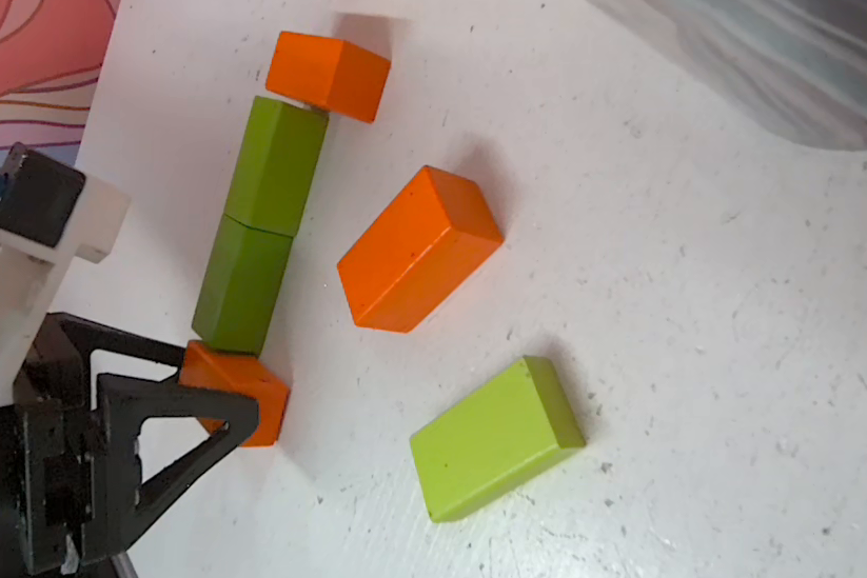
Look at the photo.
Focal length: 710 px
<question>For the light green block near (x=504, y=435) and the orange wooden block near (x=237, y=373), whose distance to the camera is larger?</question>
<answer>the orange wooden block</answer>
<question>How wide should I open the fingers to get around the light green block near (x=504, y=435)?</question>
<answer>3.2 cm</answer>
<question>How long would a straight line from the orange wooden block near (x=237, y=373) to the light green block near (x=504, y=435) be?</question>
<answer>15.7 cm</answer>
